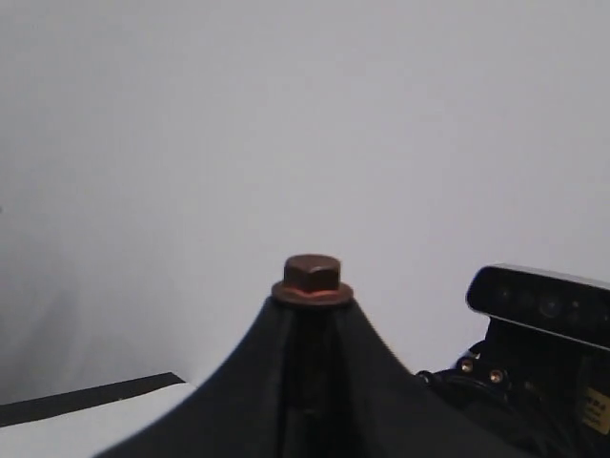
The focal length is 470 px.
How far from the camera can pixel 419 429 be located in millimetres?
65

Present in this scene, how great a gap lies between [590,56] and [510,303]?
1.282 ft

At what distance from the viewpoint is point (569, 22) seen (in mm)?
481

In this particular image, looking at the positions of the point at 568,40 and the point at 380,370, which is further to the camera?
the point at 568,40

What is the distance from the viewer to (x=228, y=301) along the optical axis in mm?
600

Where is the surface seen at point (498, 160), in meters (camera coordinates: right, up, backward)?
(0.205, 0.051, -0.501)

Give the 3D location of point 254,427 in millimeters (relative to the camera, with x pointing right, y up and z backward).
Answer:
(-7, -30, -65)

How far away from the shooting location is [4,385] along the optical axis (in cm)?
70.2

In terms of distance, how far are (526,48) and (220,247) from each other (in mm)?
414

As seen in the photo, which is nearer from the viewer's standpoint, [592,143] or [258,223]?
[592,143]

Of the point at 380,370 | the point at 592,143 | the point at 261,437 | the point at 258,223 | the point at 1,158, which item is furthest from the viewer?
the point at 1,158

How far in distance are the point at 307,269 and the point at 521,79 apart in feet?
1.541

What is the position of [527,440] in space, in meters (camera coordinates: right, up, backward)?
(0.069, -0.073, -0.149)

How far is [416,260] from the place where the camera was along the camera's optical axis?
0.529 meters

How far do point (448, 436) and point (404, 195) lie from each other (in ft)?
1.562

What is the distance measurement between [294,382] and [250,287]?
49.3 centimetres

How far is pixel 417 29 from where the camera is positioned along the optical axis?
0.518 metres

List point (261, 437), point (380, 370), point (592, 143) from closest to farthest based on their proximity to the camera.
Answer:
point (261, 437)
point (380, 370)
point (592, 143)

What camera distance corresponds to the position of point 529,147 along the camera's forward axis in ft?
1.617

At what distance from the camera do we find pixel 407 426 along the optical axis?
66mm

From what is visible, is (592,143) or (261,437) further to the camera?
(592,143)

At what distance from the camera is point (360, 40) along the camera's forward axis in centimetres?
53.6

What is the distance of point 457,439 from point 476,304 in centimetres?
15.9
